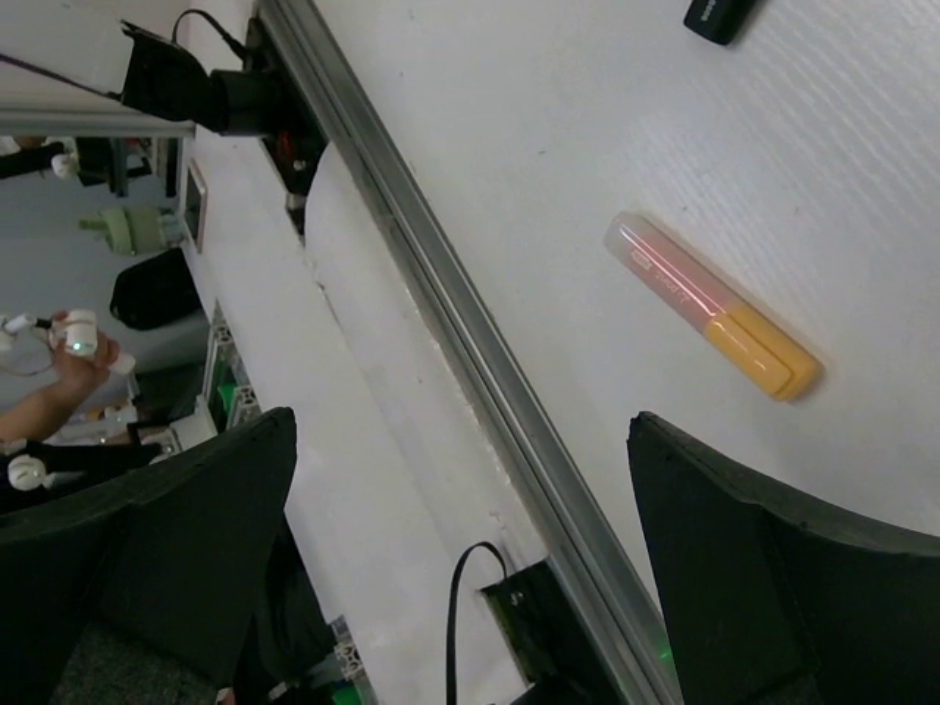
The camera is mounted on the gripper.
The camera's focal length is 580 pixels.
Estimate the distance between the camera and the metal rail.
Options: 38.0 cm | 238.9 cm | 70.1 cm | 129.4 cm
38.0 cm

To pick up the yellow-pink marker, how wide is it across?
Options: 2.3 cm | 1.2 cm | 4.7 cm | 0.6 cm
2.3 cm

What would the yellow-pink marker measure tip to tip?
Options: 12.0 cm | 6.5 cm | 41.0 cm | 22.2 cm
12.0 cm

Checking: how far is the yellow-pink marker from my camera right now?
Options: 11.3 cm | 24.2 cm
24.2 cm

